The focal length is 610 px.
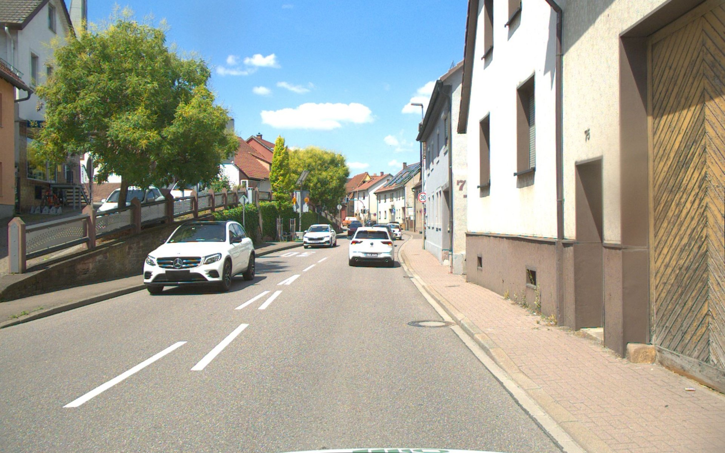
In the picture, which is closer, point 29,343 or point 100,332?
point 29,343

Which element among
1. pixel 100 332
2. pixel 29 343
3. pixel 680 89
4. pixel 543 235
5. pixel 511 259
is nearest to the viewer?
pixel 680 89

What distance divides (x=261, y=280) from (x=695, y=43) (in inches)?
528

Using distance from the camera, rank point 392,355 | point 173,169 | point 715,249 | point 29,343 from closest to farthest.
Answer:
point 715,249
point 392,355
point 29,343
point 173,169

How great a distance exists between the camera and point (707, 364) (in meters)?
5.78

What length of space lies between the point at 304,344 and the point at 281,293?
5742 millimetres

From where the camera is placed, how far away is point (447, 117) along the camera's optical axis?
71.9 ft

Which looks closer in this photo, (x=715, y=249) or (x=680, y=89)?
(x=715, y=249)

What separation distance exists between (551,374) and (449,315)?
472 cm

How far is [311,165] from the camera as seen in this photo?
61.4 meters

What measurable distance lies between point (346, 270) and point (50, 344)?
1342cm

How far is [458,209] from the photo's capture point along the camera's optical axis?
64.9 feet

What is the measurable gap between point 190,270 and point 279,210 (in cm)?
3221

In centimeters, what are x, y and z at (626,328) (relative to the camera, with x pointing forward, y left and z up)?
(665, -282, -110)

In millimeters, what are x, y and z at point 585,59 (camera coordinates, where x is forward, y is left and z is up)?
(7877, -2809, 2013)

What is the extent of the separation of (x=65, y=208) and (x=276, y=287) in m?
18.0

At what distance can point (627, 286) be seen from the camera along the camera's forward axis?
671 centimetres

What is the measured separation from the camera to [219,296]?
13.6m

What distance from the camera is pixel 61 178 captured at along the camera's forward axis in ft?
97.5

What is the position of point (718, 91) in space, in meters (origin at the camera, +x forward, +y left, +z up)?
(5.55, -3.18, 1.14)

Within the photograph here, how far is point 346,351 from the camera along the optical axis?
7.55 metres

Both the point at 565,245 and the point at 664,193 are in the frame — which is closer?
the point at 664,193

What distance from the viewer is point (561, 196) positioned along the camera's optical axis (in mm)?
8573
